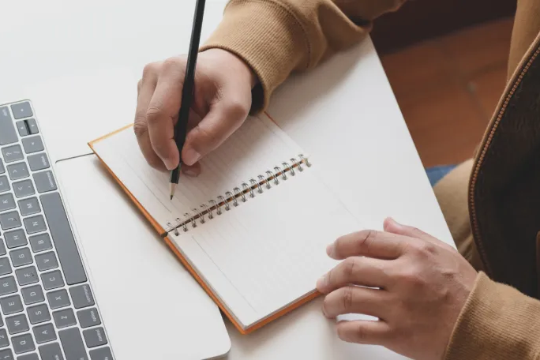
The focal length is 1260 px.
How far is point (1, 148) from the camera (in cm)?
115.8
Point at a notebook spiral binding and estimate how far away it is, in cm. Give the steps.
Location: (239, 195)
Edges: (163, 235), (307, 159)
Apparent size = √((307 - 163)² + (235 - 159)²) = 163 px
Real size ≈ 14.9 cm
Depth = focal length × real size / apparent size = 1260 × 14.9 / 163 = 115.2 cm
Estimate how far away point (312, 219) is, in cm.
114.0
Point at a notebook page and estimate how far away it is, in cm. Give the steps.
Location: (215, 167)
Edges: (122, 181), (300, 149)
Apparent size = √((300 - 122)² + (181 - 149)²) = 181 px
Real size ≈ 16.8 cm
Depth = focal length × real size / apparent size = 1260 × 16.8 / 181 = 117.0 cm
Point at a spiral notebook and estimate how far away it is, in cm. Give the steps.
Location: (241, 217)
Edges: (98, 139), (330, 268)
Apparent size = √((330 - 98)² + (268 - 139)²) = 265 px
Real size ≈ 24.1 cm
Depth = focal length × real size / apparent size = 1260 × 24.1 / 265 = 114.6 cm
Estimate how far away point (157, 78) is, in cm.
116.9
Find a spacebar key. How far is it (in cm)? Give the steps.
Location: (62, 238)
Edges: (48, 193), (78, 283)
Apparent size = √((78 - 48)² + (283 - 193)²) = 95 px
Real size ≈ 8.4 cm
Depth = focal length × real size / apparent size = 1260 × 8.4 / 95 = 111.4 cm
